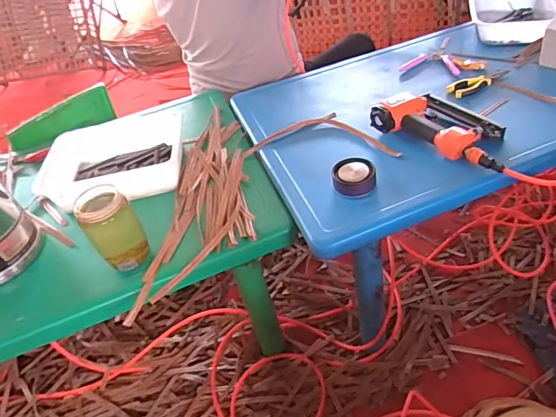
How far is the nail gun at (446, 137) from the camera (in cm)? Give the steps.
Edges: (370, 112), (505, 167)
Physical span parallel to the image plane ≈ 27.9 cm
Span in pixels = √((505 − 370)² + (167 − 112)²) = 146 px
Focal length ≈ 450 px
Depth = focal length × physical span / span in pixels = 450 × 27.9 / 146 = 86.0 cm
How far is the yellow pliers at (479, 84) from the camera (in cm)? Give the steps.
Edges: (446, 93), (508, 71)
Physical span parallel to the image plane ≈ 15.0 cm
Span in pixels = √((508 − 446)² + (93 − 71)²) = 66 px
Depth = focal length × physical span / span in pixels = 450 × 15.0 / 66 = 102.3 cm
